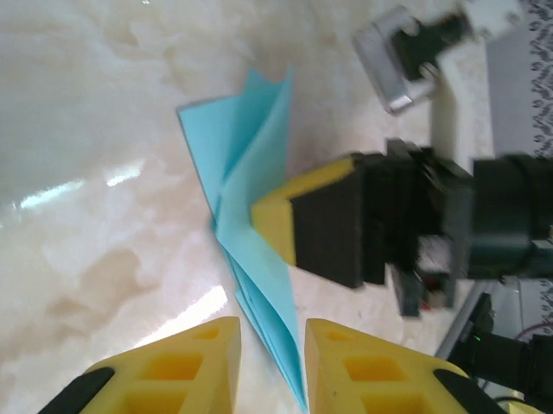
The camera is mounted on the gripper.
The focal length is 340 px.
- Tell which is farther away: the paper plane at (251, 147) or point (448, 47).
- the paper plane at (251, 147)
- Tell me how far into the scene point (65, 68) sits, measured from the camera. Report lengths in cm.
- approximately 13.0 centimetres
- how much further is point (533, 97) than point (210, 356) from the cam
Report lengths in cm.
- approximately 48.9 centimetres
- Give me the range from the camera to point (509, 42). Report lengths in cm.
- approximately 54.5 centimetres
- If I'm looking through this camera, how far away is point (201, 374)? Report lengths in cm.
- approximately 6.2 centimetres
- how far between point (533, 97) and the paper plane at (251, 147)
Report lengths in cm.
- approximately 59.8 centimetres
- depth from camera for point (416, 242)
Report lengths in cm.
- approximately 13.2 centimetres
